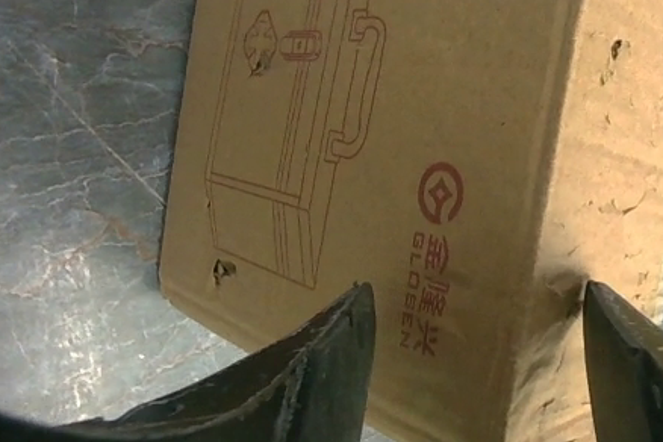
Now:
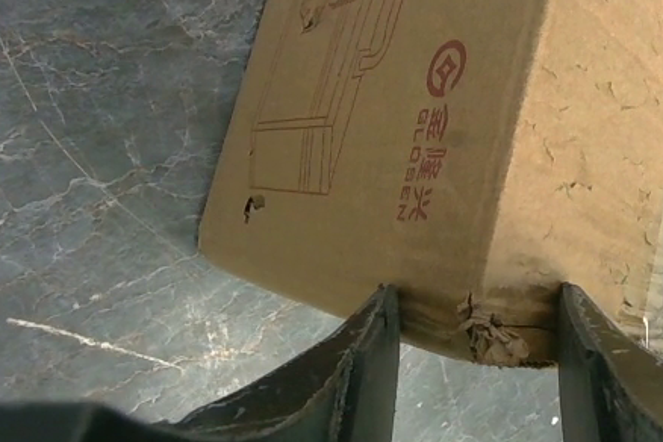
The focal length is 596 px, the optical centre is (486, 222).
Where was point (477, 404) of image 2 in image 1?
hidden
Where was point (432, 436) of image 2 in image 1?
hidden
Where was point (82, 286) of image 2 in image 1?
out of view
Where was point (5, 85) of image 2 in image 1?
out of view
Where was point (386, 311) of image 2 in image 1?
on the gripper
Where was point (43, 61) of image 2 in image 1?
out of view
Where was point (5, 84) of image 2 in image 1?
out of view
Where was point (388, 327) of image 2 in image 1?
on the gripper
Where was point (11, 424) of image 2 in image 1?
on the gripper
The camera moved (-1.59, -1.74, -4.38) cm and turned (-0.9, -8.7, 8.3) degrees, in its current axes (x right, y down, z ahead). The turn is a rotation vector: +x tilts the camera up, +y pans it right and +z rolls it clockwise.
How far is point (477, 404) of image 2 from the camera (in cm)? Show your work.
In image 1: hidden, so can't triangulate
Depth ≈ 38.9 cm
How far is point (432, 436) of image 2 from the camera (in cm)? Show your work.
In image 1: hidden, so can't triangulate
Depth ≈ 36.3 cm
